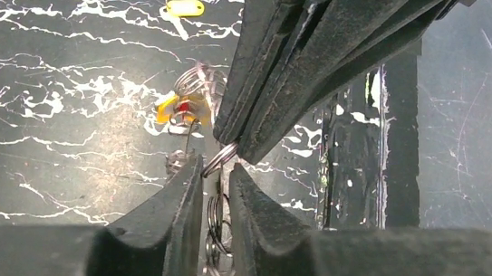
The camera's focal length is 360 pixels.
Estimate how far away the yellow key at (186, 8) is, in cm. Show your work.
Physical span ≈ 4.8 cm
Endpoints: (167, 8), (204, 8)
Apparent span = 204 − 167 = 37 px
Distance from the camera = focal length × physical span / apparent span = 360 × 4.8 / 37 = 46.7 cm
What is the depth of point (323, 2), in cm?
9.1
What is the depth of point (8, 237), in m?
0.03
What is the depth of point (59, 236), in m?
0.03
